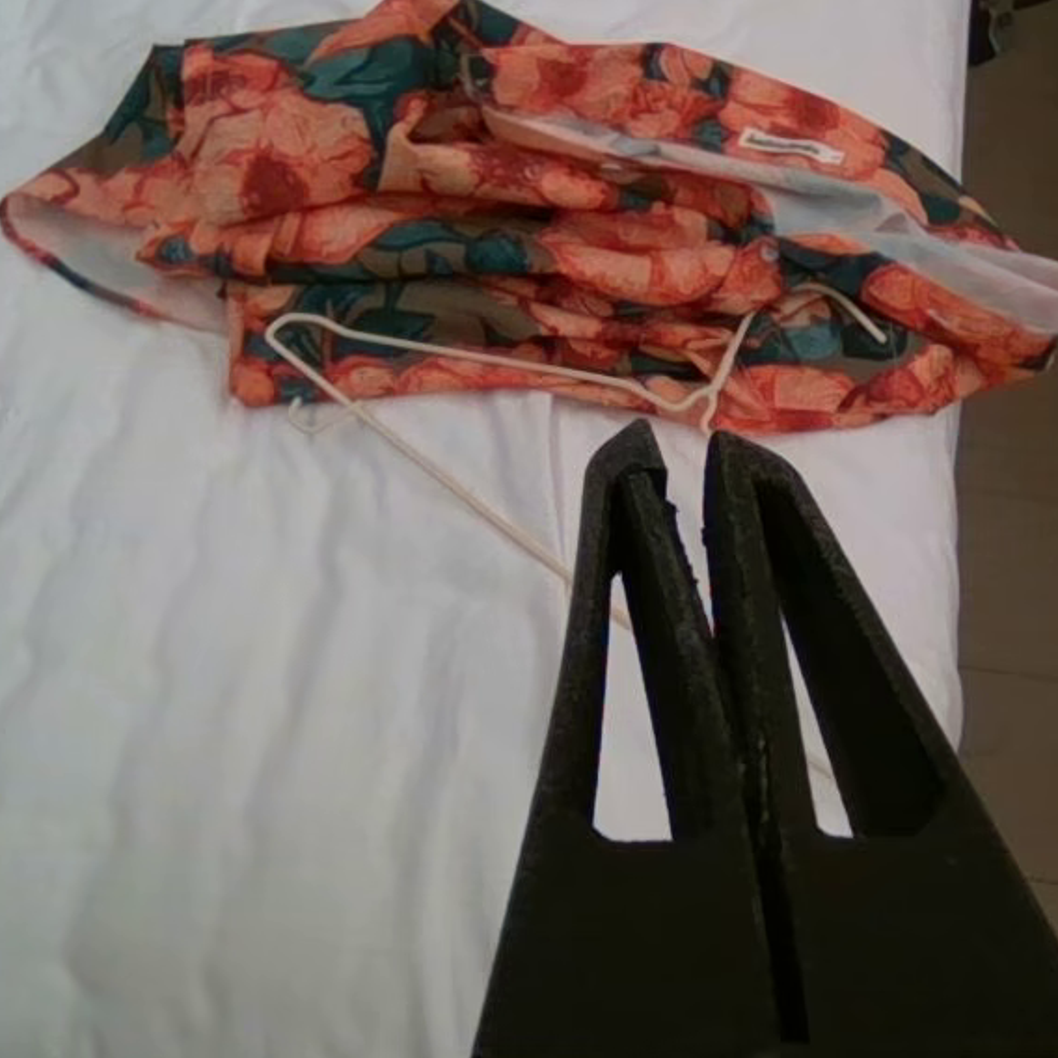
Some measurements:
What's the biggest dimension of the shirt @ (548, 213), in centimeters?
53.9 centimeters, roughly.
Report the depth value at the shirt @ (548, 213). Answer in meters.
That's 0.625 meters.
